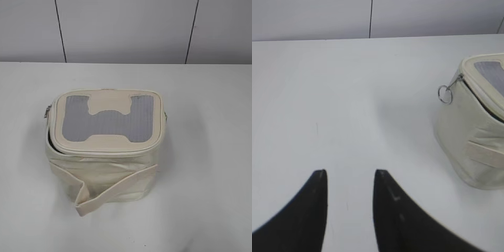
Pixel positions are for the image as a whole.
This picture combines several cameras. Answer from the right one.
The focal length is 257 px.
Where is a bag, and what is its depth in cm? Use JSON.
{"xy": [483, 136], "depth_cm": 32.8}
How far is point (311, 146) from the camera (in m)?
0.42
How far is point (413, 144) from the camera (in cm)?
43.9
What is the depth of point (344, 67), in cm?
58.9
